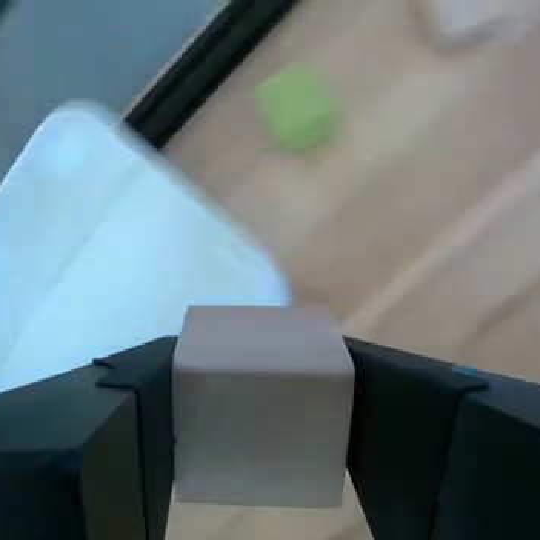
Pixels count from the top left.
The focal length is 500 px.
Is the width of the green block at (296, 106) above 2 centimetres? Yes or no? Yes.
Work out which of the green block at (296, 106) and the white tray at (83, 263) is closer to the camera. From the camera's viewpoint, the closer of the green block at (296, 106) and the white tray at (83, 263) is the green block.
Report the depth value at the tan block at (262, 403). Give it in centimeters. The distance from the camera to the tan block at (262, 403) is 9.2 centimetres.
